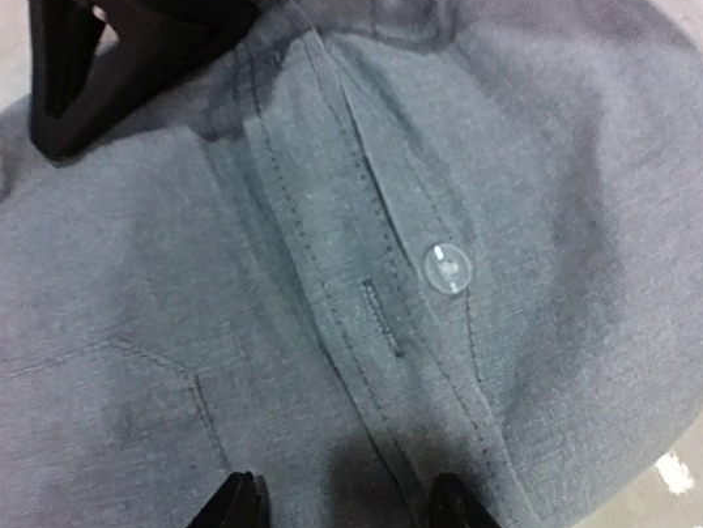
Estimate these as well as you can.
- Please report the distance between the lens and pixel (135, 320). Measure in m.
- 0.120 meters.
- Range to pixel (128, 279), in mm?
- 125 millimeters.
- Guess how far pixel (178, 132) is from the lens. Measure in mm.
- 140 millimeters.
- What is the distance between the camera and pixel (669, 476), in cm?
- 11.5 centimeters.
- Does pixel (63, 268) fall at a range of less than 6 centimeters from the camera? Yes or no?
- No.
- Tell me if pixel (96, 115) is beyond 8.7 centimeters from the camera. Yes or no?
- Yes.
